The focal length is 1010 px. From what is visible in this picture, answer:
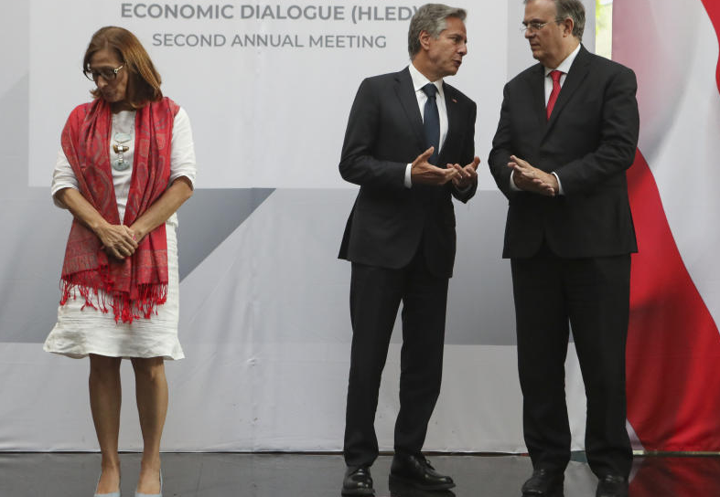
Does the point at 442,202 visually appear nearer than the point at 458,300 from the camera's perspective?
Yes

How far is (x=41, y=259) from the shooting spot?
14.4ft

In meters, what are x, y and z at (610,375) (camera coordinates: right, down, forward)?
(0.90, 0.46, 3.60)

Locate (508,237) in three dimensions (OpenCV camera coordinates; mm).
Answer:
(548, -39, 3723)

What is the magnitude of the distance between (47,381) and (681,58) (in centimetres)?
311

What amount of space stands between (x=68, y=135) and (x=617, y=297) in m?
1.98

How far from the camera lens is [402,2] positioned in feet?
14.5

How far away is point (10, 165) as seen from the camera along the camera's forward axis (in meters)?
4.36

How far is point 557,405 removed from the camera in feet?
12.3

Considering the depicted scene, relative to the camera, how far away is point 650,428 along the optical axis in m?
4.49

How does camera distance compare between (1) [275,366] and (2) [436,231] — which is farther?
(1) [275,366]

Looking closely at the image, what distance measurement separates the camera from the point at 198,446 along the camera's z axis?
4.38 metres

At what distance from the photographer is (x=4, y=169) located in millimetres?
4364

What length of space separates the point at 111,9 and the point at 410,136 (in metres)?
1.57

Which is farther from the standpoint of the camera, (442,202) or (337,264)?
(337,264)

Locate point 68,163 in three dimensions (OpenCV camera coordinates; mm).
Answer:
(-980, -288, 3413)

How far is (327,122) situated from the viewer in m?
4.42

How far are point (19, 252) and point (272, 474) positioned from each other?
1.47 metres

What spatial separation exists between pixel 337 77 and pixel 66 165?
56.2 inches

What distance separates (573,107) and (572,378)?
4.56 ft

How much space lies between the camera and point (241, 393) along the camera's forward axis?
4407 millimetres
